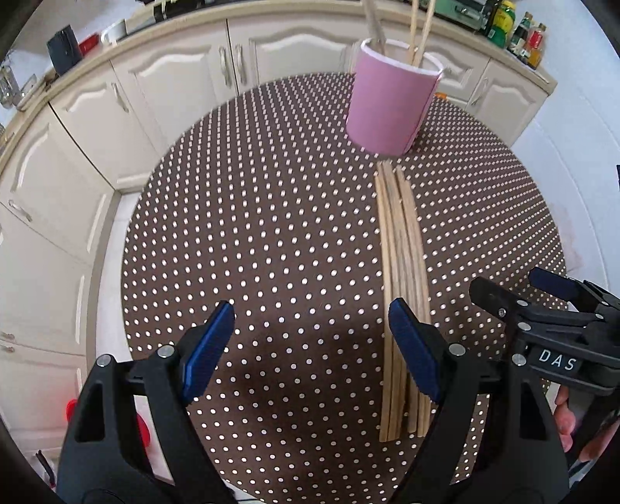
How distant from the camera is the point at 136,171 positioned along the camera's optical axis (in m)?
0.871

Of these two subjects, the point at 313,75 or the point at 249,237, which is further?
the point at 313,75

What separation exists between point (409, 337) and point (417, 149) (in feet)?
0.774

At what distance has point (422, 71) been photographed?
0.474ft

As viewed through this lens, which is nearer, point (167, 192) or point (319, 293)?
point (319, 293)

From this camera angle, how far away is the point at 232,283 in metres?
0.179

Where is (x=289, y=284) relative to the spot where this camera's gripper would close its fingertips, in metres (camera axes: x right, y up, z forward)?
(-0.016, 0.000, 0.052)

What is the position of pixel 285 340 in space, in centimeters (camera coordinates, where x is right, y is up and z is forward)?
(-1.9, -7.4, 16.3)

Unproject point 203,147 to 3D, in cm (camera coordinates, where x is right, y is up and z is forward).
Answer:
(-12.3, 10.5, 23.9)

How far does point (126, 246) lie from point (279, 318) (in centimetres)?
16.9

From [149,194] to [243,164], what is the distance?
10.8 cm

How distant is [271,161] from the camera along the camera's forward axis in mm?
231

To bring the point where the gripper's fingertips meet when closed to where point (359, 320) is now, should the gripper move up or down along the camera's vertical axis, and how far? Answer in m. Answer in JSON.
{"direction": "down", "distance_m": 0.026}

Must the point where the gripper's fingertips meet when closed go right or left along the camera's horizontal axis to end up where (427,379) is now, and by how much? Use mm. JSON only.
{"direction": "right", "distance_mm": 42}

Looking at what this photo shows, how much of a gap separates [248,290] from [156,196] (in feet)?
0.479

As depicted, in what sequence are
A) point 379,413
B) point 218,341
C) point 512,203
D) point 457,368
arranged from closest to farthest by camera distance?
point 457,368, point 218,341, point 379,413, point 512,203

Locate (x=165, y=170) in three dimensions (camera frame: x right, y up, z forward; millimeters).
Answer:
(-164, 77, 225)

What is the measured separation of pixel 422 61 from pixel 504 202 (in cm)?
19.7

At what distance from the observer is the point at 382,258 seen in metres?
0.192

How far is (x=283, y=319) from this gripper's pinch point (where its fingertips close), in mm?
51

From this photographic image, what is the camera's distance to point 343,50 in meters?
0.511

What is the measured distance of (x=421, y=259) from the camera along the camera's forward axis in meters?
0.192

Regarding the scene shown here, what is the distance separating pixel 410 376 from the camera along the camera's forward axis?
152 mm

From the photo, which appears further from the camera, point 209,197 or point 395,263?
point 209,197

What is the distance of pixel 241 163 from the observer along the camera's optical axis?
229mm

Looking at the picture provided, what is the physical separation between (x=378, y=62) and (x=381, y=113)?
0.174 feet

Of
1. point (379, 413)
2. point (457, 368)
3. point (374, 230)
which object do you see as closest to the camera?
point (457, 368)
